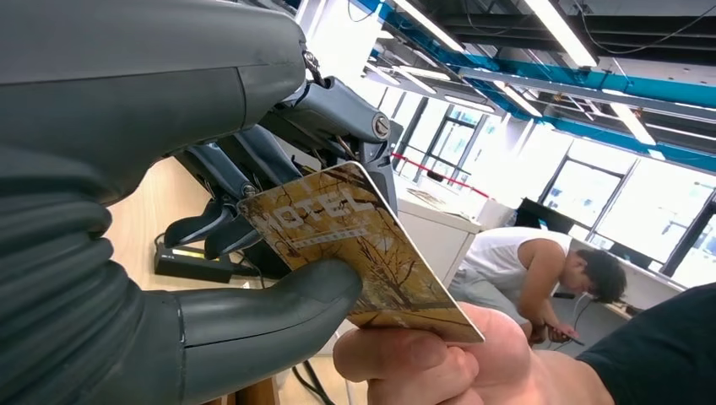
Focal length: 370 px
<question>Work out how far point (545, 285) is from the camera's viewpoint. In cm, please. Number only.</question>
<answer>194.7</answer>
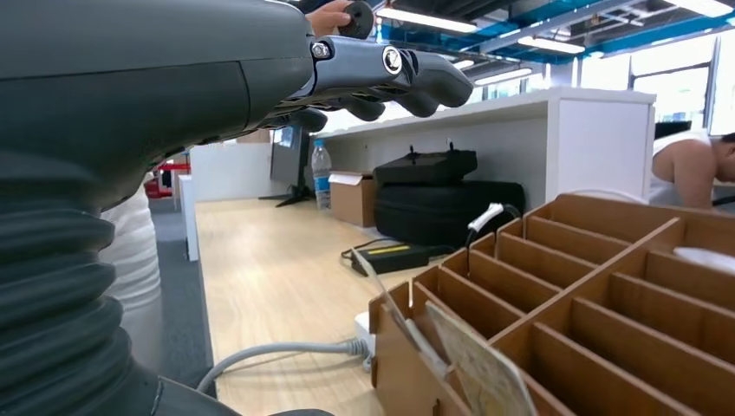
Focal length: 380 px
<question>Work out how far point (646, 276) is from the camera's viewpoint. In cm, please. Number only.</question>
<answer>19.8</answer>
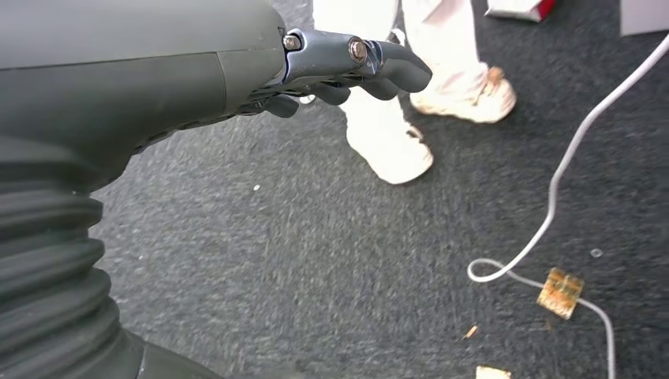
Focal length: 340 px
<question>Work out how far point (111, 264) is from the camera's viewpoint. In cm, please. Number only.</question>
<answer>81.7</answer>
